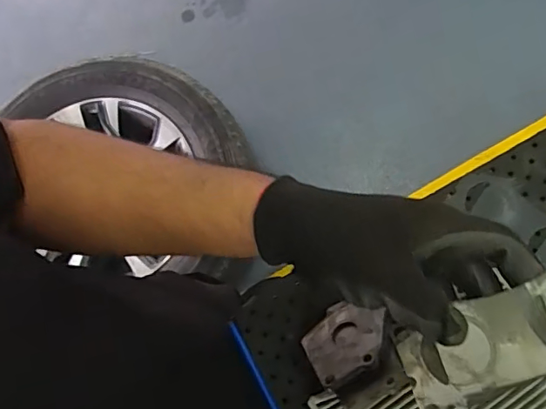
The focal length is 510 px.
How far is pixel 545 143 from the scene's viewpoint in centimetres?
44.4

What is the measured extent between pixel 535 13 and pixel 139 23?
1344 millimetres

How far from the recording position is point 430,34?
5.892 ft

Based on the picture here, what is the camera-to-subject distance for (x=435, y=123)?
1849 mm

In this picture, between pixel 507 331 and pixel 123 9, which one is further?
pixel 123 9

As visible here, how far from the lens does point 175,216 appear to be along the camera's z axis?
329 millimetres

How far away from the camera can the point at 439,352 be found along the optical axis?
294 mm

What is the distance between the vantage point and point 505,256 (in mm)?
281

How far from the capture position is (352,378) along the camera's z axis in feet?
1.220

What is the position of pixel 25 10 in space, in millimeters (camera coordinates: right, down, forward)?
(-827, -653, 1742)

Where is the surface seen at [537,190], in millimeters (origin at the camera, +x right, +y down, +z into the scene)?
(239, -13, 441)

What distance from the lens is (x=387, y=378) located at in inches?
14.25

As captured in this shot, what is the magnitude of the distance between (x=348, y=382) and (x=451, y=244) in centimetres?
14.8

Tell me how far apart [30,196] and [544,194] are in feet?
1.366

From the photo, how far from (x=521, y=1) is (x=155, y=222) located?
1.793 m

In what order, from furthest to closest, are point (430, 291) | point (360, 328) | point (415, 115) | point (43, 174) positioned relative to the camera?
point (415, 115) > point (360, 328) > point (43, 174) > point (430, 291)

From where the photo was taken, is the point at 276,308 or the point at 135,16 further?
the point at 135,16

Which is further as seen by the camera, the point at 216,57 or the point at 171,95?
the point at 216,57

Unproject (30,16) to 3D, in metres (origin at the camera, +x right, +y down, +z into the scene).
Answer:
(-0.815, -0.637, 1.747)

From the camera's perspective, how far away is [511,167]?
444 millimetres

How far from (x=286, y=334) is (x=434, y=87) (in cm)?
161.0

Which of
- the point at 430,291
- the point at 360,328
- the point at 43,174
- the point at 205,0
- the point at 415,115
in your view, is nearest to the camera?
the point at 430,291

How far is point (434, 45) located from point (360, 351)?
65.25 inches
